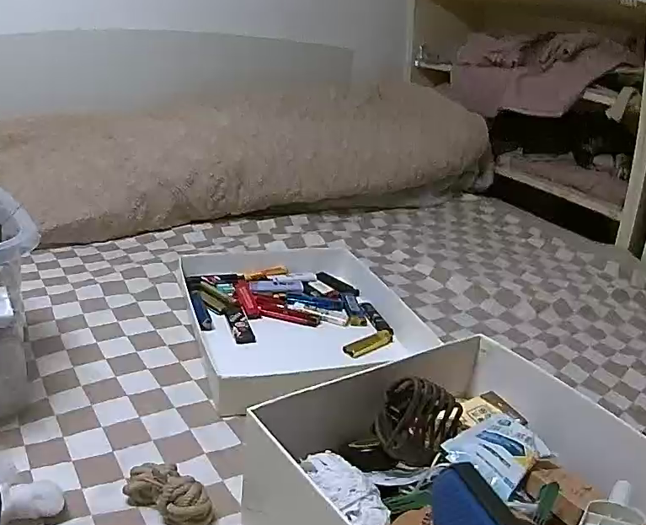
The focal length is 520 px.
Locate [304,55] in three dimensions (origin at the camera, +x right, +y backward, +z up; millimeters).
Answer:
(-31, -1383, 583)

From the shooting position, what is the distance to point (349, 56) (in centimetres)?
147.1

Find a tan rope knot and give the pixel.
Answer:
[170, 494]

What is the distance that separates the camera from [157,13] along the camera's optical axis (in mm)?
1114

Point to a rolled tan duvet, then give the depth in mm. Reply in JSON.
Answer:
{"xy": [200, 163], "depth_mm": 960}

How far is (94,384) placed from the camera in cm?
50.9

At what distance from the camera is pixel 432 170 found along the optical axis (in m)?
1.235

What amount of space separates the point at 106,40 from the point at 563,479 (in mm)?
1203

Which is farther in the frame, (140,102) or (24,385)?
(140,102)

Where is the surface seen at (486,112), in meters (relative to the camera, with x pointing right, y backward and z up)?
(0.470, -1.369, 0.421)

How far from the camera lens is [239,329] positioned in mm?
647

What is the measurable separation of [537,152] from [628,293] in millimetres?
599

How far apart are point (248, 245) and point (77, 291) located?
1.083 feet

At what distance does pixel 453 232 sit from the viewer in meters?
1.130

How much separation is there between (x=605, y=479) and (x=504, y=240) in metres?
0.795

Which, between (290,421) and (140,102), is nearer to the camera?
(290,421)

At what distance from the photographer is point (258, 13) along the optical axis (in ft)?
4.145

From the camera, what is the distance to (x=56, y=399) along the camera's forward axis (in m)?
0.478

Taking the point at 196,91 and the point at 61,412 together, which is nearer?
the point at 61,412
